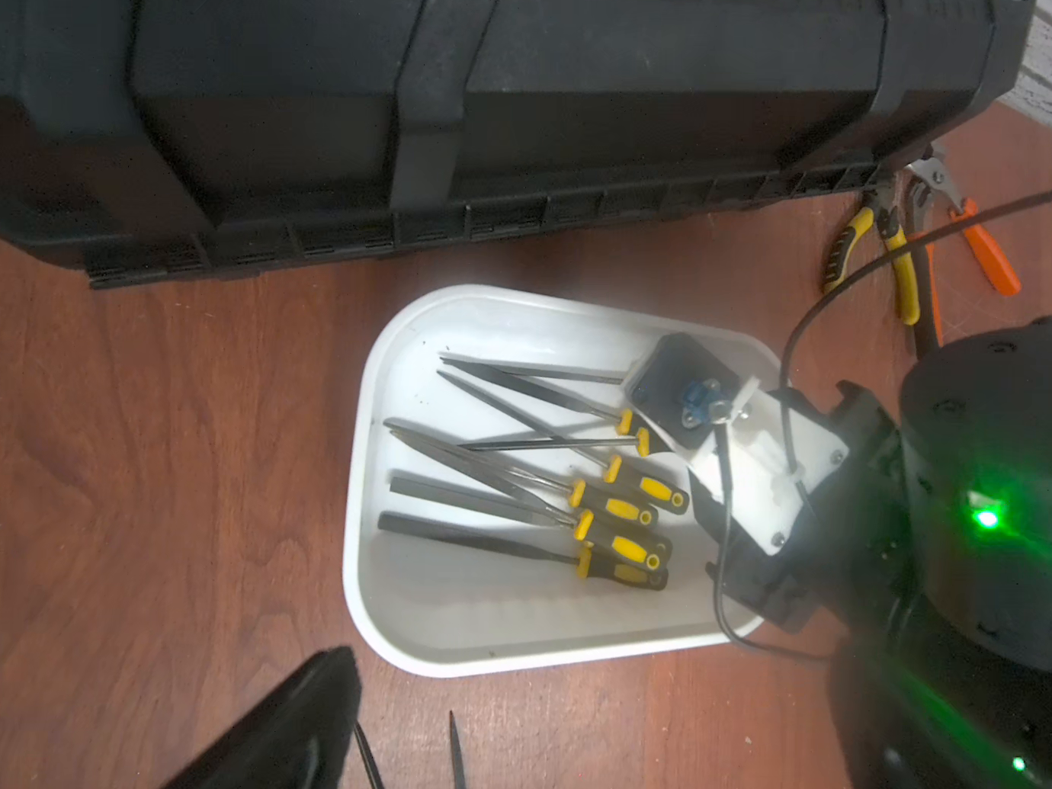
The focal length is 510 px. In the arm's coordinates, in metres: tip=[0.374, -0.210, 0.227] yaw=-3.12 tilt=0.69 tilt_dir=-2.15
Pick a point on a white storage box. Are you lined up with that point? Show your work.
White storage box: pixel (453, 611)
Where the gripper would land, going straight down: (437, 501)
Offset right in the picture: about 0.007 m
Offset up in the picture: about -0.050 m
Picture right, in the arm's axes = (cos(yaw), sin(yaw)) = (cos(-3.12), sin(-3.12)) = (-1.000, -0.022)
Picture up, in the arm's axes = (-sin(yaw), cos(yaw)) = (0.022, -1.000)
Move = offset right * picture right + offset up * picture up = 0.007 * (-1.000, -0.022) + (-0.050) * (0.022, -1.000) = (-0.008, 0.050) m
Target = tip + move = (0.374, -0.210) + (-0.008, 0.050) = (0.366, -0.160) m
Distance to move = sqrt((-0.008)^2 + 0.050^2) = 0.051 m
Lined up (within 0.02 m)? 0.051 >= 0.02, so no
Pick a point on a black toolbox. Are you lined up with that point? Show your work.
Black toolbox: pixel (179, 87)
Where the gripper would land, going straight down: (437, 501)
Offset right in the picture: about -0.079 m
Offset up in the picture: about 0.108 m
Picture right, in the arm's axes = (cos(yaw), sin(yaw)) = (cos(-3.12), sin(-3.12)) = (-1.000, -0.022)
Picture up, in the arm's axes = (-sin(yaw), cos(yaw)) = (0.022, -1.000)
Move = offset right * picture right + offset up * picture up = -0.079 * (-1.000, -0.022) + 0.108 * (0.022, -1.000) = (0.081, -0.106) m
Target = tip + move = (0.374, -0.210) + (0.081, -0.106) = (0.455, -0.316) m
Distance to move = sqrt(0.081^2 + (-0.106)^2) = 0.133 m
Lined up (within 0.02 m)? 0.133 >= 0.02, so no
